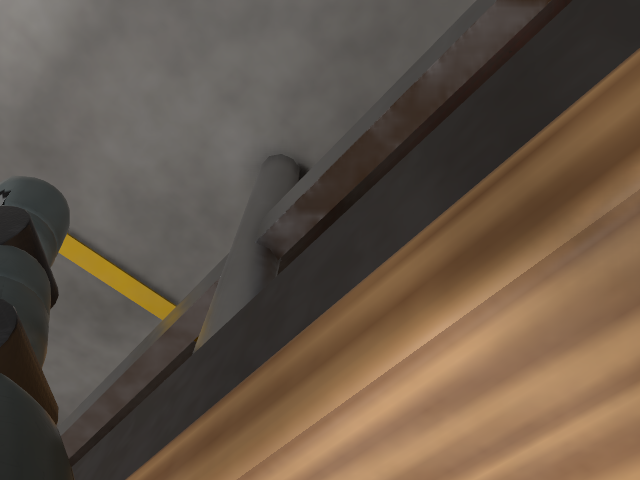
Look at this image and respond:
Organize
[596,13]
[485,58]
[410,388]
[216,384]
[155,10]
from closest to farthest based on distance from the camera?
[410,388] → [596,13] → [216,384] → [485,58] → [155,10]

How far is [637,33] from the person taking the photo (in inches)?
8.80

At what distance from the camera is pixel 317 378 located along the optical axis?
211mm

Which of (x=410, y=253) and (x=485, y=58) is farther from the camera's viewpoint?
(x=485, y=58)

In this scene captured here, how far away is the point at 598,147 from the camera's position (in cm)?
16.4

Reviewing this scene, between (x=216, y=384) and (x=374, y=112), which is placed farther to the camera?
(x=374, y=112)

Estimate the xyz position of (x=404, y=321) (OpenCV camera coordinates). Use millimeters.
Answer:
(27, 26, 188)

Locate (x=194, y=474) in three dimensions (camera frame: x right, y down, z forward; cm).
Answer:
(-5.3, 9.8, 24.6)

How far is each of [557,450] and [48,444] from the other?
17.9cm

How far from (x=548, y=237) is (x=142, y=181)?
97.2 centimetres

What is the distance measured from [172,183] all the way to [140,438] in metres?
0.693

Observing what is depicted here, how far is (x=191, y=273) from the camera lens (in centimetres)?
115.2

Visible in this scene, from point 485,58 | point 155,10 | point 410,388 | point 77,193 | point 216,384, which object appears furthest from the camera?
point 77,193

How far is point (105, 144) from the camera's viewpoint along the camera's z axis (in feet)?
3.331

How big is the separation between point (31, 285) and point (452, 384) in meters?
0.132

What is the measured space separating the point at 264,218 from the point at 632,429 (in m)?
0.645

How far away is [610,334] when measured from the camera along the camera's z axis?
0.564 feet

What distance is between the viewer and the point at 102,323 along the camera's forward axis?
1.241 m

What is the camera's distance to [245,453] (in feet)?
0.730

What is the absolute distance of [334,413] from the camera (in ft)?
0.656

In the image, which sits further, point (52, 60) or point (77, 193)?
point (77, 193)

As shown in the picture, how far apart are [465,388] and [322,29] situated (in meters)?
0.789

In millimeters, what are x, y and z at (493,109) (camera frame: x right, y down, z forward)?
(84, -63, 284)
